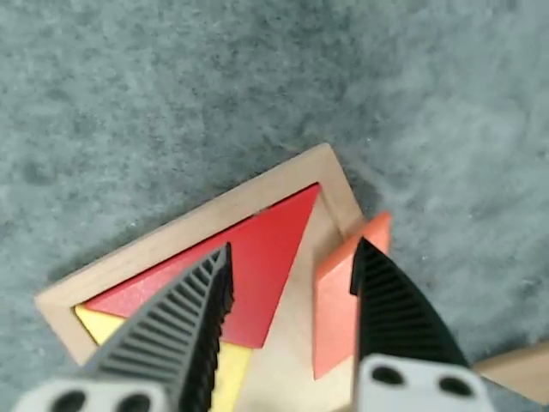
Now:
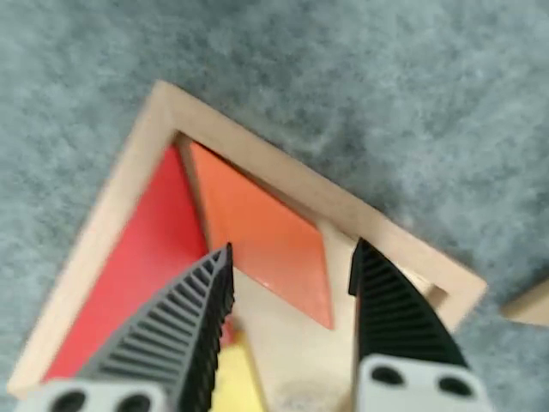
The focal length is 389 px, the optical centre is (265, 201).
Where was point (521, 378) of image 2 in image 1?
out of view
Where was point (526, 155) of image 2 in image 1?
[533, 256]
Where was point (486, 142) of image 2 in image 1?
[513, 237]
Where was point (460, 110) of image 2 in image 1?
[506, 207]
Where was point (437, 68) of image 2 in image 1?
[504, 172]
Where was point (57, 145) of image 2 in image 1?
[195, 118]
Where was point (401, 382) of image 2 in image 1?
on the gripper
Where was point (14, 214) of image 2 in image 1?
[124, 159]
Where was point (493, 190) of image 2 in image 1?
[503, 273]
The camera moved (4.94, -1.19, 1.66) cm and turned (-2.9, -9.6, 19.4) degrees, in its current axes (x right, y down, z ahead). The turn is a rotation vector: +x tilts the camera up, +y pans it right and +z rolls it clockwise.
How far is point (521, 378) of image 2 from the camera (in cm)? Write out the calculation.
In image 1: out of view, so can't triangulate
Depth ≈ 14.1 cm
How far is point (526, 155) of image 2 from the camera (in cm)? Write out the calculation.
In image 1: (533, 256)
Lens distortion: small
Without the rotation = (533, 256) rotated by (2.9, 9.6, -19.4) degrees = (642, 125)
Parallax in x = 642 - 526 = 116 px
Pixels from centre = 642 - 265 = 377 px
Depth = (focal length × move right - pixels from centre × move ahead) / parallax = (389 × 4.94 - 377 × 1.66) / 116 = (1921.66 - 625.82) / 116 = 1295.84 / 116 = 11.2 cm
